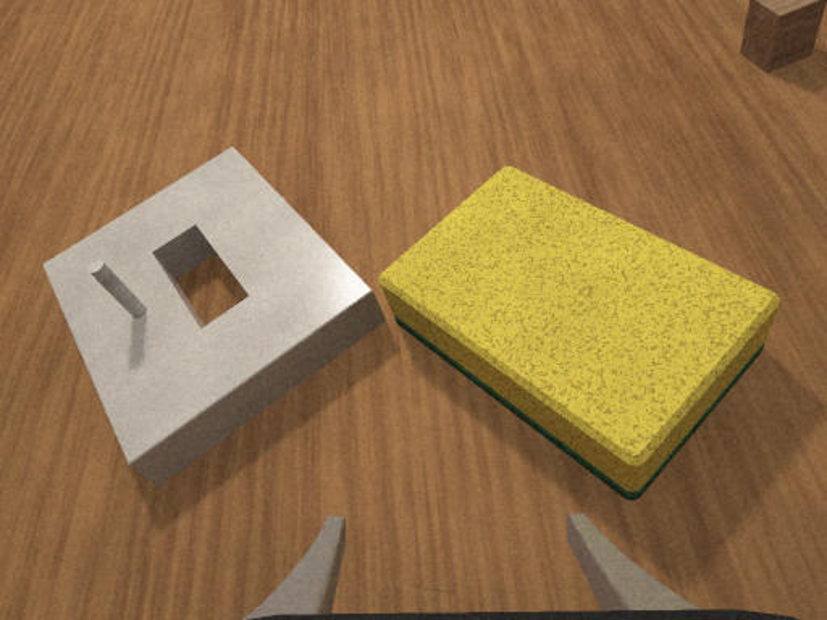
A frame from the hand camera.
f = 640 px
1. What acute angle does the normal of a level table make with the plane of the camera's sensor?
51 deg.
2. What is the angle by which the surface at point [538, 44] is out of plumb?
90 deg.
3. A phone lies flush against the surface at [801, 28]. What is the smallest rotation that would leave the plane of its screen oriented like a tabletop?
90 deg.
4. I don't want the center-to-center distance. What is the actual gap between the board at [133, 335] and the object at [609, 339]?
0.4 centimetres.
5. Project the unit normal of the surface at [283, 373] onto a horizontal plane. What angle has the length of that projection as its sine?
90 deg.
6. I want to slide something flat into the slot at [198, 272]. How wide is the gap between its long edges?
2.2 centimetres.
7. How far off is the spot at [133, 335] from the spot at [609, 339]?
17.7 centimetres.
